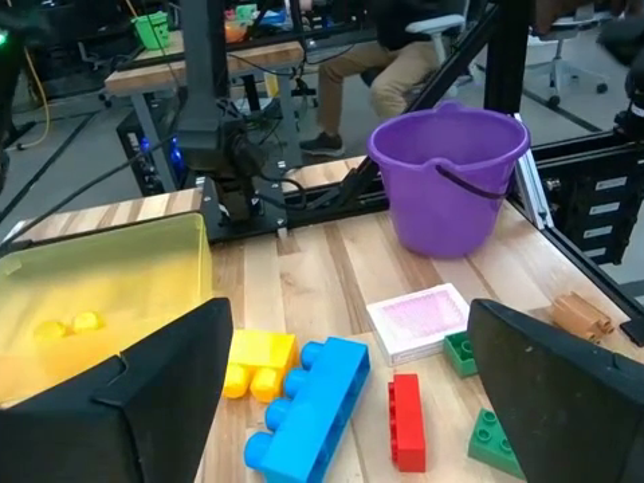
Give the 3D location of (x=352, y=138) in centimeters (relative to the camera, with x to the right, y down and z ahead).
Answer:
(18.8, -64.7, 274.7)

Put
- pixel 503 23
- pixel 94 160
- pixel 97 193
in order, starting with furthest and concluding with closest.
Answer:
pixel 94 160 > pixel 97 193 > pixel 503 23

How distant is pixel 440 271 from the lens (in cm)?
49.7

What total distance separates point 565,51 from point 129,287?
412.2 centimetres

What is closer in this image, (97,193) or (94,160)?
(97,193)

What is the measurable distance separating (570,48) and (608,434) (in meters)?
4.390

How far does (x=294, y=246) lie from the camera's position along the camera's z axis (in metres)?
0.578

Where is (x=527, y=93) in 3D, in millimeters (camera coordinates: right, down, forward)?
(1532, -1105, 3246)

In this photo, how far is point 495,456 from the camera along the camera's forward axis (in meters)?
0.304

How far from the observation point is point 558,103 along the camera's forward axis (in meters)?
3.007

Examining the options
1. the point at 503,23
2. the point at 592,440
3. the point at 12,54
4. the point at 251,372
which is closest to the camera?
the point at 592,440

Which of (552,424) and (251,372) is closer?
(552,424)

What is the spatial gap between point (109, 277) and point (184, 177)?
1.573 meters

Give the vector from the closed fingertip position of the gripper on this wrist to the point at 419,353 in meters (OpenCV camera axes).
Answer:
(0.080, 0.082, 0.286)

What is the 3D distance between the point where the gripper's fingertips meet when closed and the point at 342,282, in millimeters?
397

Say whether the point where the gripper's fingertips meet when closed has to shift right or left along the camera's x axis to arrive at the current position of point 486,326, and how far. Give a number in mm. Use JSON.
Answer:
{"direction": "right", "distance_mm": 28}

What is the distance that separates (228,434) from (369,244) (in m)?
0.287

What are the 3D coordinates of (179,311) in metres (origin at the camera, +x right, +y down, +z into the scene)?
(-0.165, 0.081, 0.498)

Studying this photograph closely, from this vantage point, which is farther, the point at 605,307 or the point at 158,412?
the point at 605,307

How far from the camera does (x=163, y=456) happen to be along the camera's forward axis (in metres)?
0.068

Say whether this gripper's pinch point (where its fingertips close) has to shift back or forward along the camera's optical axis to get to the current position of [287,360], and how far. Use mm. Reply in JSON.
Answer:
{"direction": "forward", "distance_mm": 275}

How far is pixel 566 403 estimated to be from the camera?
7.2 centimetres

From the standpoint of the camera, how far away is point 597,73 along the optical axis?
3279mm

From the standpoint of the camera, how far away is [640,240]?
1.772 m

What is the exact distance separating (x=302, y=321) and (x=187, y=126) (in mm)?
268

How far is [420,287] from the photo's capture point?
1.569ft

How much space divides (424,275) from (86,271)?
43.5 centimetres
